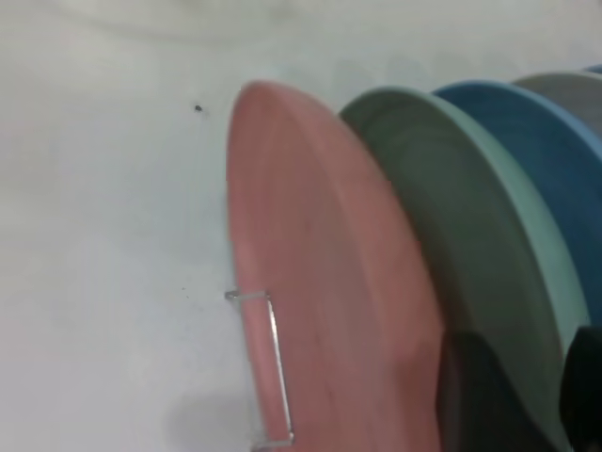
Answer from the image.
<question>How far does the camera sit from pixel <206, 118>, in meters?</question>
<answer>0.352 m.</answer>
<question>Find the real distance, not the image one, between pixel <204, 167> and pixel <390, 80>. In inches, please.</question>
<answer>5.6 in.</answer>
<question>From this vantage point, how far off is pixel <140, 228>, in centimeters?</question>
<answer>32.8 cm.</answer>
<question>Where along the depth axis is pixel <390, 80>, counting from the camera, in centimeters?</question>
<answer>38.7 cm.</answer>
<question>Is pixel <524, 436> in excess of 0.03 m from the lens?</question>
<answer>Yes.</answer>
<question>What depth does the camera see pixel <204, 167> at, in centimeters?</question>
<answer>34.5 cm.</answer>
